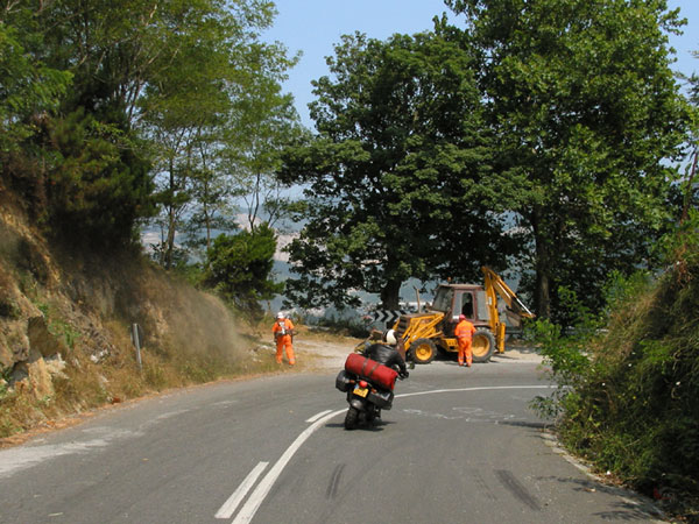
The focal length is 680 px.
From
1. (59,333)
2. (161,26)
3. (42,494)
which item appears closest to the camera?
(42,494)

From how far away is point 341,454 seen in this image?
28.8 ft

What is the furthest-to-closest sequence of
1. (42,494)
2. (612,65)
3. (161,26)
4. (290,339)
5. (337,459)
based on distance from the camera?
(612,65), (290,339), (161,26), (337,459), (42,494)

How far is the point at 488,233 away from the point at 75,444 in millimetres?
25900

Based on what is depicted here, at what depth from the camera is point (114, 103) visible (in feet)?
58.1

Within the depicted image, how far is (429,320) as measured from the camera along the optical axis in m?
23.6

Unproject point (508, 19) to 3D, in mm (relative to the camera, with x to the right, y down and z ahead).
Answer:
(6858, -10475, 29531)

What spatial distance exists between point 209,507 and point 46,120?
11.7m

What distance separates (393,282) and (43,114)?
19.3 metres

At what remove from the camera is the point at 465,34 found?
31.3 meters

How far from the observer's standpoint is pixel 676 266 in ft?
25.8

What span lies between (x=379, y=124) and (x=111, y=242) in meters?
16.6

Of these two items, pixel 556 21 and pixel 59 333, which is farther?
pixel 556 21

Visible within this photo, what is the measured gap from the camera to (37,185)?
15625 millimetres

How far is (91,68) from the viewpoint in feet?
57.2

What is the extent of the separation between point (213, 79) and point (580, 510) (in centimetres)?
1572

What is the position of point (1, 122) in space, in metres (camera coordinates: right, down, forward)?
(-6.48, -2.59, 12.76)

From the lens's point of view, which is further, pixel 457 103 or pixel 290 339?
pixel 457 103

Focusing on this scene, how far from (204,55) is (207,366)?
845 centimetres

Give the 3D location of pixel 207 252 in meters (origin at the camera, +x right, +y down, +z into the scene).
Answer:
(-5.39, -0.38, 26.06)

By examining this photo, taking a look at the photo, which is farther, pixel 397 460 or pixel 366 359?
pixel 366 359

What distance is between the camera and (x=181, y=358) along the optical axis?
18094mm

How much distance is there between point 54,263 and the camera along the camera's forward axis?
15.8m
